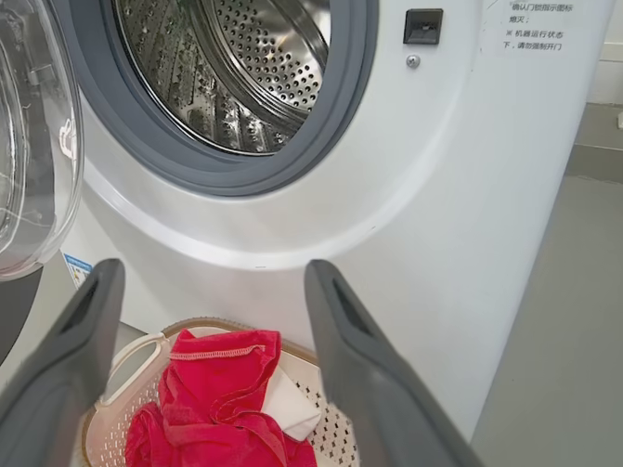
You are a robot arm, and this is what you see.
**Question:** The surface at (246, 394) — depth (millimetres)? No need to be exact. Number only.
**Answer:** 475

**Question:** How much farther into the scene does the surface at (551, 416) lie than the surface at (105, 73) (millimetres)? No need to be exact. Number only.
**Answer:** 171

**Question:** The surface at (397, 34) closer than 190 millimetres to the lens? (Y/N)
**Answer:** N

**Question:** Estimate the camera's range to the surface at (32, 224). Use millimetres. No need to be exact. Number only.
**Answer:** 296

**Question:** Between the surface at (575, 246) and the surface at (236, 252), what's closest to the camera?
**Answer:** surface at (236, 252)

